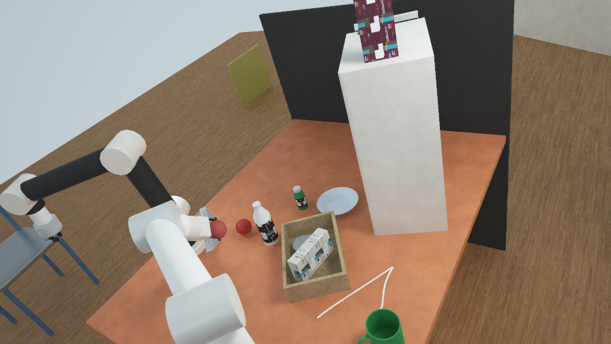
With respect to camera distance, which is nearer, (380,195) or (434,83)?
(434,83)

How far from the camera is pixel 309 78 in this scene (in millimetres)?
2047

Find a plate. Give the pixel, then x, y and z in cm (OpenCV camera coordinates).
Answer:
(337,200), at (13.0, 11.4, 161.7)

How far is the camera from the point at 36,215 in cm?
153.2

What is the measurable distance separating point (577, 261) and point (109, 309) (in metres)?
2.053

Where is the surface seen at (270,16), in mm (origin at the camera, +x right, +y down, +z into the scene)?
(-169, -749, 1936)

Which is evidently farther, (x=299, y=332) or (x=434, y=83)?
(x=299, y=332)

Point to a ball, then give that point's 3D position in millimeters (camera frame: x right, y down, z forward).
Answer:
(217,228), at (-250, 162, 1148)

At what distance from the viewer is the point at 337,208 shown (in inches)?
62.14

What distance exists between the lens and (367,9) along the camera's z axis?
0.995 metres

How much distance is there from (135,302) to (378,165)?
1.000 m

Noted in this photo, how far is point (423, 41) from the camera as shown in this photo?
1.093 m

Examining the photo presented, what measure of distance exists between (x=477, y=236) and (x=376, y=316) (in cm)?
123.8

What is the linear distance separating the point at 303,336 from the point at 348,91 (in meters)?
0.711

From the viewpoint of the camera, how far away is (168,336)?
4.275 ft

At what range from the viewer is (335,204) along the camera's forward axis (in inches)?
63.00

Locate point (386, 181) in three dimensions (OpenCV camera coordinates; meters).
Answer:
(0.254, 0.031, 1.265)

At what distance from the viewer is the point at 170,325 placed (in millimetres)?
643

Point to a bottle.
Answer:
(264,224)

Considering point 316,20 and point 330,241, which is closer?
point 330,241
